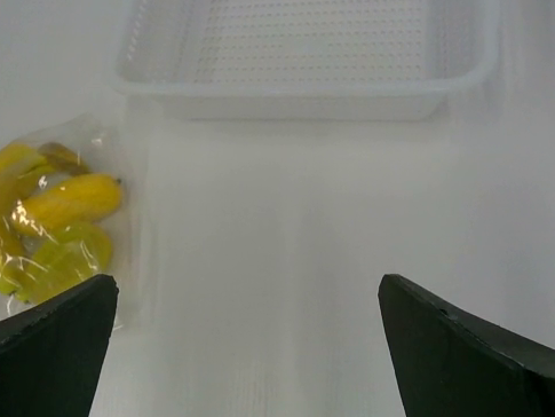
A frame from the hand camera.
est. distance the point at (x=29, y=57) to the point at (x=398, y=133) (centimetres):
49.3
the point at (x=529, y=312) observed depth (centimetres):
37.7
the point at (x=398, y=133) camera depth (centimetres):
45.9
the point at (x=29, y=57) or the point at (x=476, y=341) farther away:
point at (x=29, y=57)
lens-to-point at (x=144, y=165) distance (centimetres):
49.4
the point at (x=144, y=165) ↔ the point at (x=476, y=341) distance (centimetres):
45.1
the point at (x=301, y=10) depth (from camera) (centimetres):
53.5
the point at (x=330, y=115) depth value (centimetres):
45.6
